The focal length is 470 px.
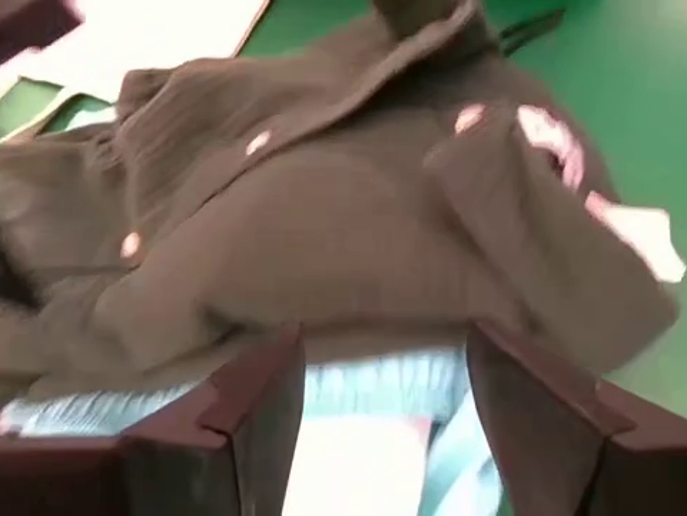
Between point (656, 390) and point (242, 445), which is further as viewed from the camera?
point (656, 390)

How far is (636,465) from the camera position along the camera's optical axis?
0.056m

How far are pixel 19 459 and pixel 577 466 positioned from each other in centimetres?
7.0

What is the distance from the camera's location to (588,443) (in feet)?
0.213

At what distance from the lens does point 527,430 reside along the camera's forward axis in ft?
0.267

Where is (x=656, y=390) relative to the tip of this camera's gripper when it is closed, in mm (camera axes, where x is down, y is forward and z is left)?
(52, 135, -155)

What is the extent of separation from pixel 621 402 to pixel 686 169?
298mm

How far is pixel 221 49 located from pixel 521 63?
0.888 ft

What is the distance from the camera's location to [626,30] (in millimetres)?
346

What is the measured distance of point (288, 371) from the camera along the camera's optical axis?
0.264 feet

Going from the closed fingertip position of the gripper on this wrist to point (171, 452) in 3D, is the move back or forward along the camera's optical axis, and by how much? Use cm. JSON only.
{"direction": "back", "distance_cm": 6.9}

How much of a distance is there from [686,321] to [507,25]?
263 mm

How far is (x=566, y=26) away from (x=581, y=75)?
53mm

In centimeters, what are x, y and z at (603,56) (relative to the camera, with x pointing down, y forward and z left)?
(-15.0, 34.0, -19.3)

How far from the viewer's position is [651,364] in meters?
0.249

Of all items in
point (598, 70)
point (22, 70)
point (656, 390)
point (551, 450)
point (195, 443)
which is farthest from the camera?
point (22, 70)

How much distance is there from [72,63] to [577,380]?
572mm

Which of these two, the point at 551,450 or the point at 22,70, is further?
the point at 22,70

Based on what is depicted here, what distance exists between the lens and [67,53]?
498mm

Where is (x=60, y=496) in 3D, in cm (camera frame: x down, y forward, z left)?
(1.8, 3.6, 2.2)

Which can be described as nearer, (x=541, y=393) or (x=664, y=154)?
(x=541, y=393)

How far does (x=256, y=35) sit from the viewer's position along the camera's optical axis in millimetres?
452

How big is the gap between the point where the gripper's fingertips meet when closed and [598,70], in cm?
32.7

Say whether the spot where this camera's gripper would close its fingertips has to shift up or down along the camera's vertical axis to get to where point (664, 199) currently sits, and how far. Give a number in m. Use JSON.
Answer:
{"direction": "up", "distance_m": 0.055}

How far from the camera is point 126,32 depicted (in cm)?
48.5

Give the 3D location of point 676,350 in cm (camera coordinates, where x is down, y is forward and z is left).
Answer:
(5.0, 24.9, -18.2)

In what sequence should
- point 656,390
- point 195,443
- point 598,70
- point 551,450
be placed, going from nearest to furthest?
point 195,443
point 551,450
point 656,390
point 598,70
